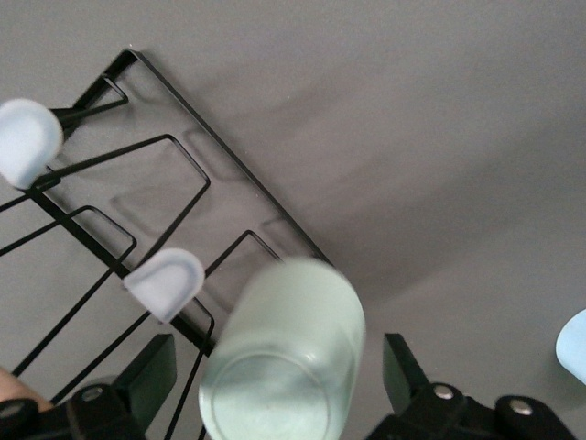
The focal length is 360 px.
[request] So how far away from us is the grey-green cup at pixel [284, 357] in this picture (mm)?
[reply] Close to 130 mm.
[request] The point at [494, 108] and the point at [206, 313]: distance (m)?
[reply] Approximately 0.273 m.
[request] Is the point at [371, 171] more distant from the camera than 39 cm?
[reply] no
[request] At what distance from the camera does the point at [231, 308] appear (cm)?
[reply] It's about 30.0 cm away.
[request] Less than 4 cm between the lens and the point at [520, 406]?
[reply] no
